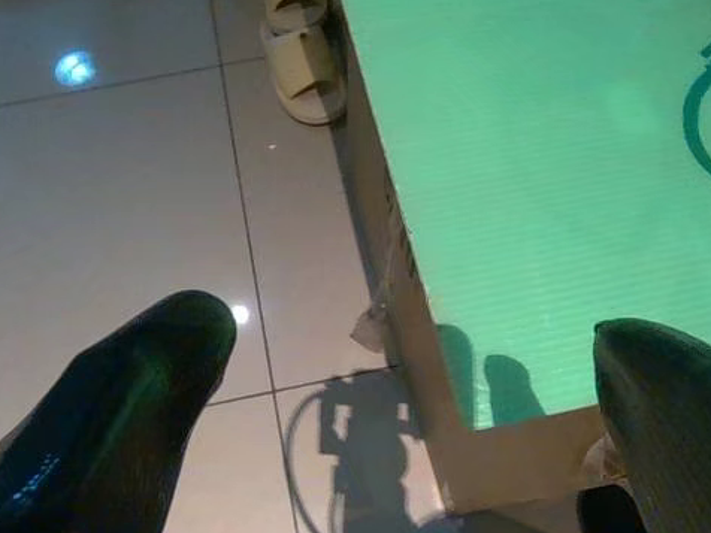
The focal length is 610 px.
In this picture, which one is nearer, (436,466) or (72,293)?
(436,466)

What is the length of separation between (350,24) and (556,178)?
0.108 meters

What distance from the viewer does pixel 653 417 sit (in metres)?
0.081

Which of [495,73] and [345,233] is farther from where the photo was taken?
[345,233]

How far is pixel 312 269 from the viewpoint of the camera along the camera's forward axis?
828mm

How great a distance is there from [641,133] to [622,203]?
3.5 centimetres

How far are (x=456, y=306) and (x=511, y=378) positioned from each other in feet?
0.095

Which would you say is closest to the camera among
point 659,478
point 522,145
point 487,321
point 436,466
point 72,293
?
point 659,478

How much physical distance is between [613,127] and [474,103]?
0.179 ft

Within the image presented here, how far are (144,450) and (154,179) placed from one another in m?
0.863

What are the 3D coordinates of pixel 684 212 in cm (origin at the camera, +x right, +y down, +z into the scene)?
(12.0, -1.9, 22.0)

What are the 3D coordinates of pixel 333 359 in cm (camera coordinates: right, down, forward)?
(-2.7, 12.0, 78.1)

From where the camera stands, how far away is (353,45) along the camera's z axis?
0.837 feet

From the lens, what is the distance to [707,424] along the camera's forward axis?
6.9 cm

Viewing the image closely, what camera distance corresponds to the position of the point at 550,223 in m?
0.216

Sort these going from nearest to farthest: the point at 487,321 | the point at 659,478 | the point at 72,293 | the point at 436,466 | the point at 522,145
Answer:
the point at 659,478
the point at 487,321
the point at 522,145
the point at 436,466
the point at 72,293

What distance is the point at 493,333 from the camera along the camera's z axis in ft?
0.645

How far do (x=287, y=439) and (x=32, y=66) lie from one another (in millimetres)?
715

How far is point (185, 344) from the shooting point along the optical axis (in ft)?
0.285

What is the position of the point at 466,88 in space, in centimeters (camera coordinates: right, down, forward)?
(4.4, -7.1, 24.3)

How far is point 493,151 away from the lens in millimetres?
230

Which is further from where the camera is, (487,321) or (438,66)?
(438,66)

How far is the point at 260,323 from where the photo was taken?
0.799 meters
